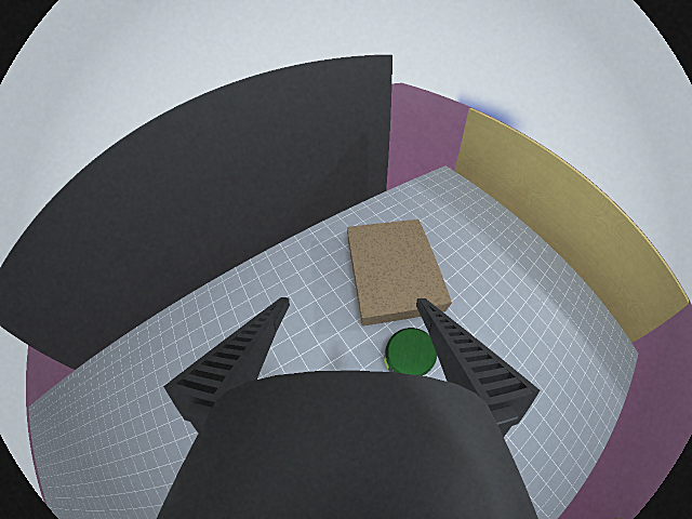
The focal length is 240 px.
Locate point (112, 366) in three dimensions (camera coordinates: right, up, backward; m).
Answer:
(-0.574, -0.262, -0.352)

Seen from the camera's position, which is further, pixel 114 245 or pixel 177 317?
pixel 114 245

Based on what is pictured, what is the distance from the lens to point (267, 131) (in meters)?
0.61

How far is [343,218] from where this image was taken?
57.9 cm

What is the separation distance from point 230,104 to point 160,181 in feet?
0.94

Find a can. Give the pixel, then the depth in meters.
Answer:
(410, 353), 0.349 meters

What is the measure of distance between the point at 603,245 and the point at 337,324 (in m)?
0.74

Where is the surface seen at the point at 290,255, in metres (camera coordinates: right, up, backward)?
(-0.122, 0.008, -0.521)

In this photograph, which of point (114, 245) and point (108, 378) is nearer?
point (108, 378)

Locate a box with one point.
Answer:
(394, 270)

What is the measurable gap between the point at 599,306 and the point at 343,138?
0.96 m

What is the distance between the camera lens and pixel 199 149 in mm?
527

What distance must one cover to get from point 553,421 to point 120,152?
1128mm

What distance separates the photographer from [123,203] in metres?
0.46

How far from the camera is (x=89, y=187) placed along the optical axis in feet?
1.17

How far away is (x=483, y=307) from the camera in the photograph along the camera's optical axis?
419 millimetres

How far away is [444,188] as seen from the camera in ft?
2.09

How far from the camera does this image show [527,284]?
17.22 inches
